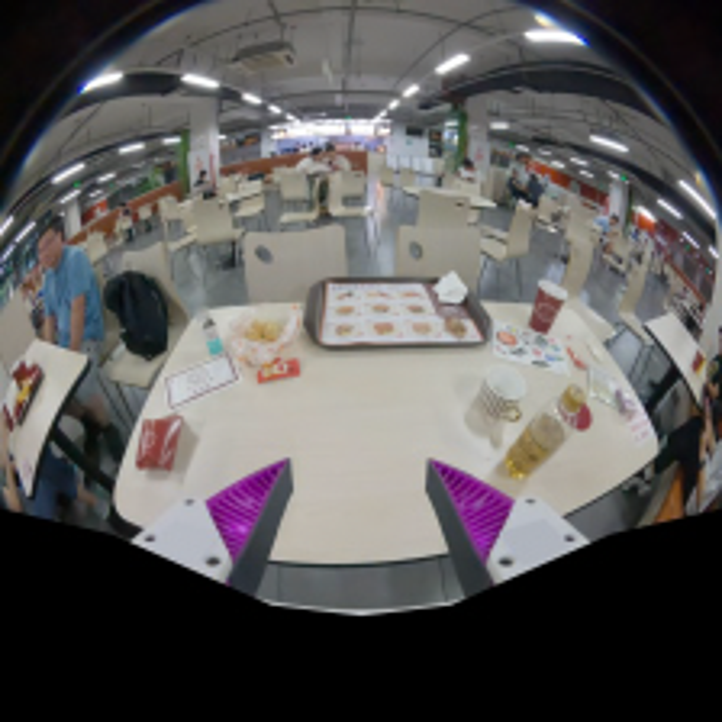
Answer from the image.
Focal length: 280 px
Of point (191, 404) and point (520, 191), the one farther from the camera is point (520, 191).
The 3D distance between point (417, 546) and the table located at (356, 420) comes to 8.3 inches.
From the look of it, the table located at (356, 420) is 16.8 inches from the camera.
The actual distance between point (285, 162) and point (333, 233) is close to 245.1 inches.
Point (478, 423) lies at roughly 16.5 inches from the camera.
